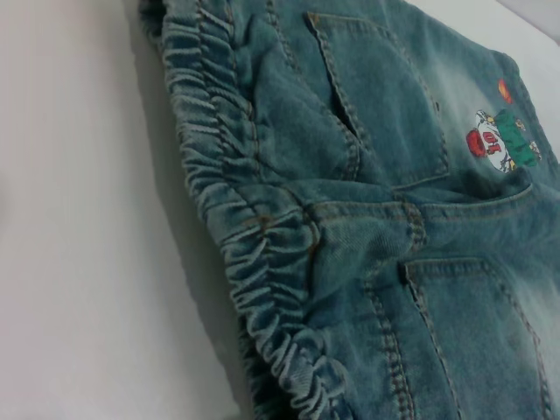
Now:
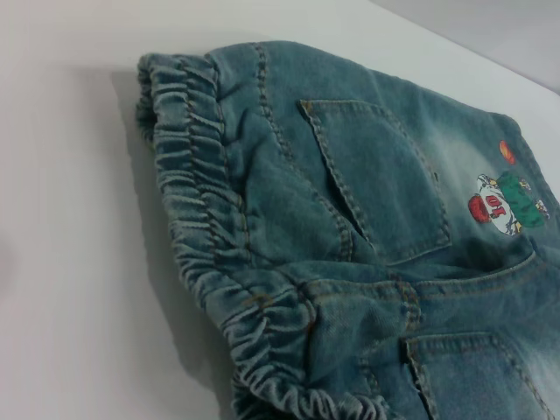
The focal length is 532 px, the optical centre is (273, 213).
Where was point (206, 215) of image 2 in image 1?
[216, 120]
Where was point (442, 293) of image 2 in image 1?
[445, 216]
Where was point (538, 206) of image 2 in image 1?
[531, 147]
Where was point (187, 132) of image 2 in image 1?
[197, 29]
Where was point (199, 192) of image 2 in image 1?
[209, 94]
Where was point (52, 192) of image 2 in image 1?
[54, 81]
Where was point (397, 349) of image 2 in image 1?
[397, 272]
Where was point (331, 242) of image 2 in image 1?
[338, 157]
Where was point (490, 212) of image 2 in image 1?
[486, 147]
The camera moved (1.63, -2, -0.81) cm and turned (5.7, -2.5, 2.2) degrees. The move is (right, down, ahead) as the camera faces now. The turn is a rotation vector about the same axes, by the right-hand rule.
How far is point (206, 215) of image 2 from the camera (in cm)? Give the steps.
Match in image 1: (216, 120)
Lens distortion: small
Corrected for the turn = (216, 120) rotated by (-5.7, 2.5, -2.2) degrees = (237, 176)
Parallax in y = 176 - 215 = -39 px
Pixels from centre = 176 - 213 = -37 px
Depth = (focal length · move down - pixels from centre · move ahead) / parallax = (532 · (-2) - (-37) · (-0.81)) / (-39) = (-1064 - 29.97) / (-39) = -1093.97 / (-39) = 28.1 cm
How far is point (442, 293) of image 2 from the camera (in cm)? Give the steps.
Match in image 1: (445, 216)
Lens distortion: small
Corrected for the turn = (445, 216) rotated by (-5.7, 2.5, -2.2) degrees = (473, 262)
Parallax in x = 473 - 442 = 31 px
Pixels from centre = 473 - 273 = 200 px
Depth = (focal length · move right - pixels from centre · move ahead) / parallax = (532 · 1.63 - 200 · (-0.81)) / 31 = (867.16 - (-162)) / 31 = 1029.16 / 31 = 33.2 cm
